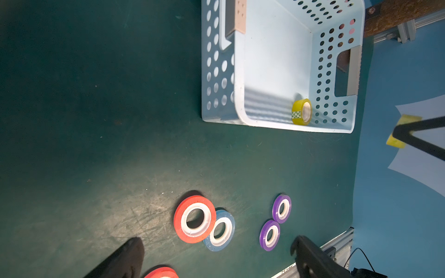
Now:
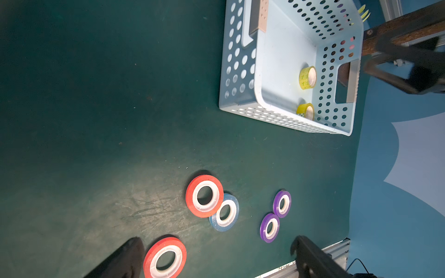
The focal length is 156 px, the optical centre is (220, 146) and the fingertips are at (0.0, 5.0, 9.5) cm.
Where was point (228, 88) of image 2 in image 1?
[210, 98]
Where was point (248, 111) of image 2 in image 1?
[235, 122]
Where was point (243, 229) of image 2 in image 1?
[241, 242]
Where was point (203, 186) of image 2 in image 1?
[192, 209]
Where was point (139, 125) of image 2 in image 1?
[110, 156]
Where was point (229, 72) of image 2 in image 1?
[209, 79]
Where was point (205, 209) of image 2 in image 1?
[197, 233]
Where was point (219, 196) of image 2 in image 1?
[211, 217]
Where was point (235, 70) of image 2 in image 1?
[215, 78]
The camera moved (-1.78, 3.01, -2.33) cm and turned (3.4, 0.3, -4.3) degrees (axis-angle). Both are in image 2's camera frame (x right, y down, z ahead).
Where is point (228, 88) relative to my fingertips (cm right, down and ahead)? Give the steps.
Match in image 1: (210, 98)
Lens distortion: small
Corrected for the turn = (210, 98) rotated by (-3.4, -0.3, 4.3) degrees = (213, 107)
Parallax in y = 107 - 88 = 19 px
Pixels from centre = 107 - 146 = -39 px
Depth = (focal length × move down - pixels from centre × move ahead) / parallax = (156 × 3.01 - (-39) × (-2.33)) / 19 = (469.56 - 90.87) / 19 = 378.69 / 19 = 19.9 cm
Right of the camera ≈ 1.1 cm
Down from the camera ≈ -6.9 cm
From the fingertips = (right, down, depth) - fingertips = (1.1, -6.9, 19.9) - (0.0, 5.0, 9.5) = (1.1, -11.9, 10.4) cm
Between the fingers? no
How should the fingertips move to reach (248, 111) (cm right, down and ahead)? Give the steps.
Match in image 1: (235, 122)
Lens distortion: small
Corrected for the turn = (235, 122) rotated by (-3.4, -0.3, 4.3) degrees = (235, 133)
Parallax in y = 133 - 111 = 22 px
Pixels from centre = 133 - 146 = -13 px
Depth = (focal length × move down - pixels from centre × move ahead) / parallax = (156 × 3.01 - (-13) × (-2.33)) / 22 = (469.56 - 30.29) / 22 = 439.27 / 22 = 20.0 cm
Right of the camera ≈ 3.6 cm
Down from the camera ≈ -4.2 cm
From the fingertips = (right, down, depth) - fingertips = (3.6, -4.2, 20.0) - (0.0, 5.0, 9.5) = (3.6, -9.2, 10.5) cm
Between the fingers? no
